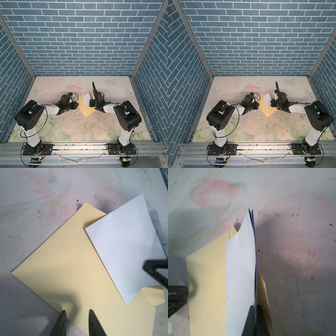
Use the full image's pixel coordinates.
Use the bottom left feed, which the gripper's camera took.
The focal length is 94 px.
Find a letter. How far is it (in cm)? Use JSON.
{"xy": [124, 255], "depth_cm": 14.0}
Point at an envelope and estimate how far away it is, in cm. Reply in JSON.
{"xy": [69, 277], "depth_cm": 11.0}
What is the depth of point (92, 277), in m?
0.125
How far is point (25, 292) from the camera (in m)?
0.088
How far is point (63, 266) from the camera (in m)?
0.110
